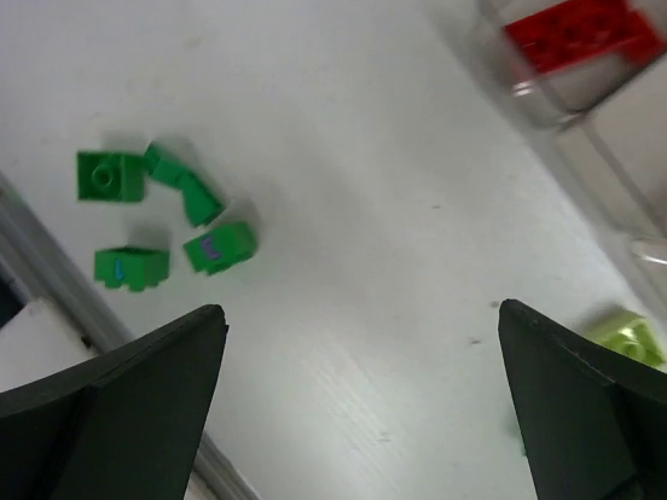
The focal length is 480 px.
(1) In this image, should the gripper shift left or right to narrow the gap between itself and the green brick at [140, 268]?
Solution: left
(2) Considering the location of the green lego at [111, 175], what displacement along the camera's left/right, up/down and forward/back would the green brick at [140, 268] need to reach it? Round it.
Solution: left by 2 centimeters, then up by 6 centimeters, then forward by 0 centimeters
